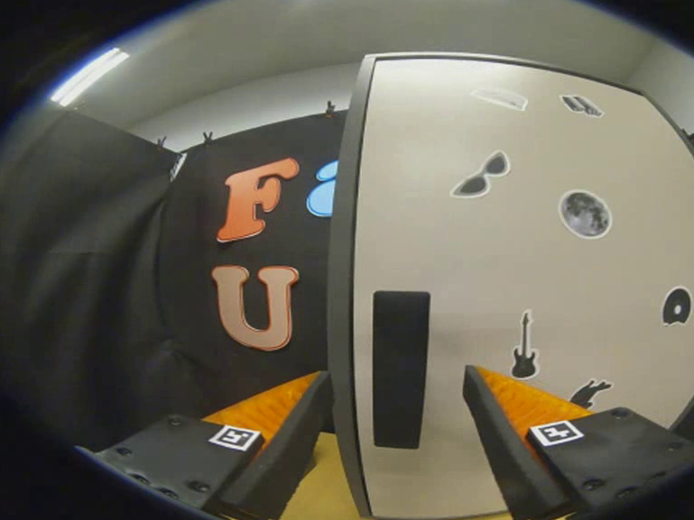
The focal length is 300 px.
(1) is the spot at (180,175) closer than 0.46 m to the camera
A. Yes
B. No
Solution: B
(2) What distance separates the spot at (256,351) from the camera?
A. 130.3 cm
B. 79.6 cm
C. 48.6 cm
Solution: B
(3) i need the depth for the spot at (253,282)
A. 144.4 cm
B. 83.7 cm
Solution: B
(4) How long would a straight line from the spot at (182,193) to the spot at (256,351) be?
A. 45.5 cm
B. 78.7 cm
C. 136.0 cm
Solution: B
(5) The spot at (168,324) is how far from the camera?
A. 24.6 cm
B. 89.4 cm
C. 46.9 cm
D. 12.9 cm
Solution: B
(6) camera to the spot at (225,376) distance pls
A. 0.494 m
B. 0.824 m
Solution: B
